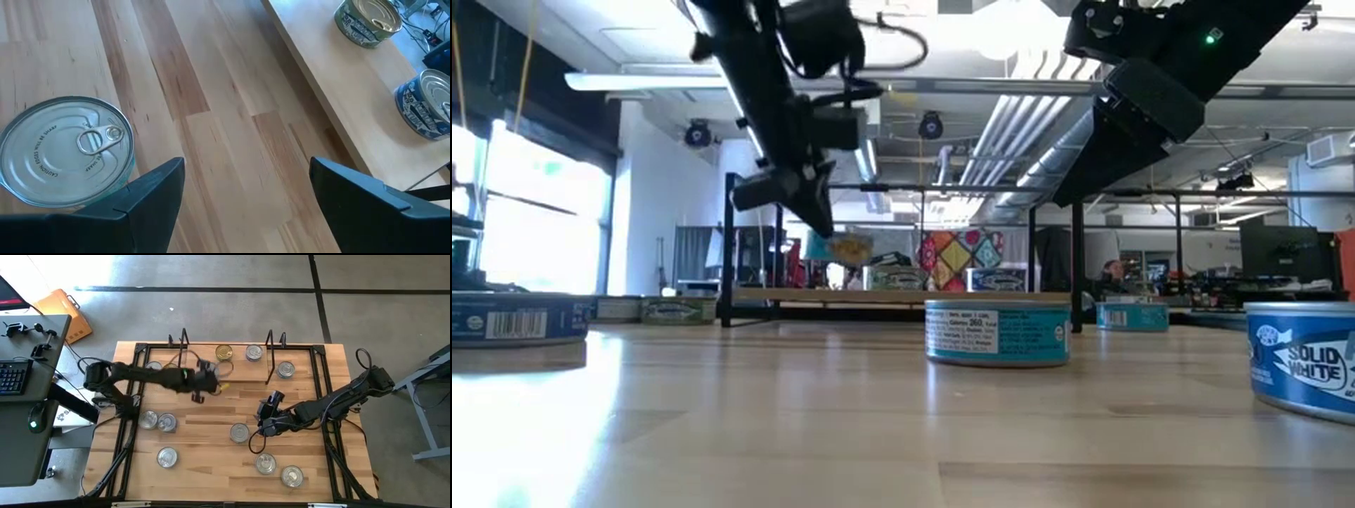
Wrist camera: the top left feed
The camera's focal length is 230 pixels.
L/R of the silver-topped tin near 67,152 w.r.t. gripper:
Left.
approach-axis distance from the jaw tips to the silver-topped tin near 67,152:
52 millimetres.
